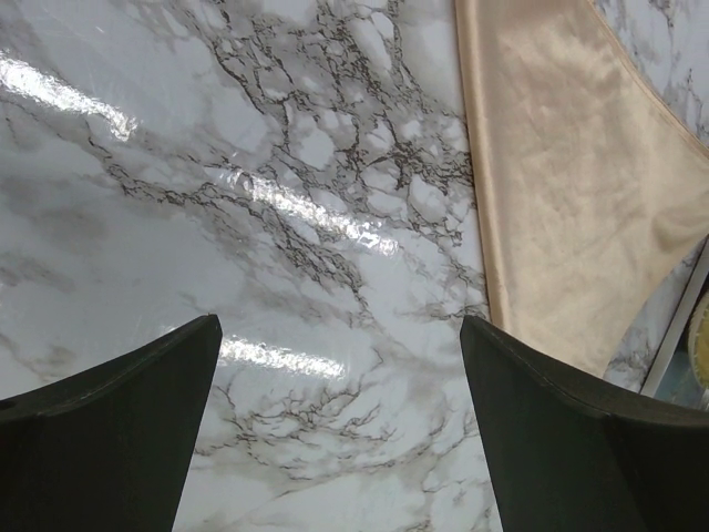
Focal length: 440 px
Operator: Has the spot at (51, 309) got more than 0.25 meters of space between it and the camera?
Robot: no
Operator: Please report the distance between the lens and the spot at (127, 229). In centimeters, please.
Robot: 20.4
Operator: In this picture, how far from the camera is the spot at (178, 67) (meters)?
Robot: 0.198
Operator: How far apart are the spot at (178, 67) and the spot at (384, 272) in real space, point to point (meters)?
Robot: 0.167
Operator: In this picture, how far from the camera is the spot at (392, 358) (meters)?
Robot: 0.315
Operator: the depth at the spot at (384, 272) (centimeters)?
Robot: 29.2
